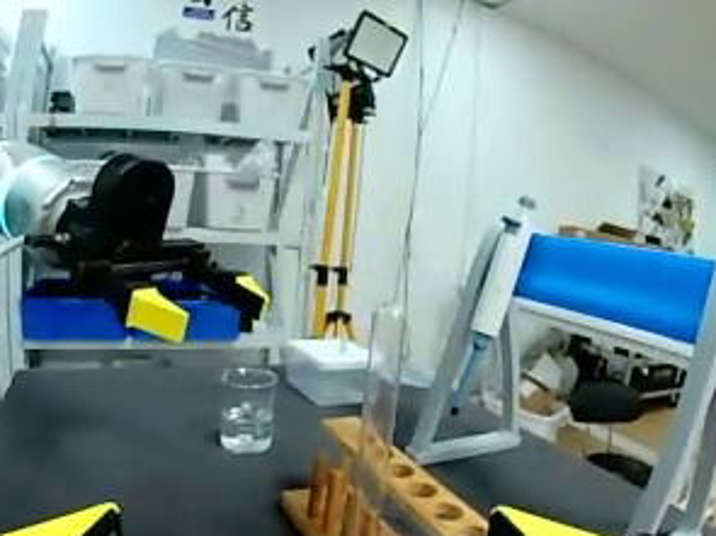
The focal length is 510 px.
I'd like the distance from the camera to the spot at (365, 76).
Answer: 200.9 cm.
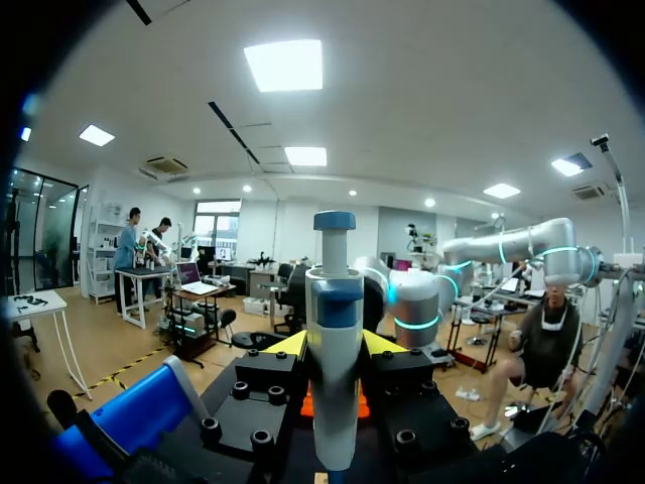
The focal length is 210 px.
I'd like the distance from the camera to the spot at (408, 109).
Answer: 171.0 cm.
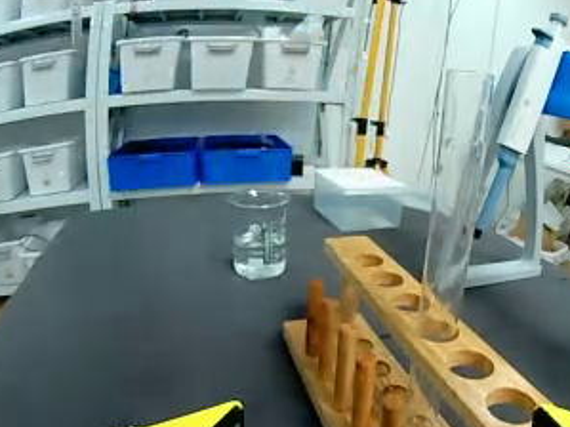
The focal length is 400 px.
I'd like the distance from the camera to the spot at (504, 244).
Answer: 52.6 cm.
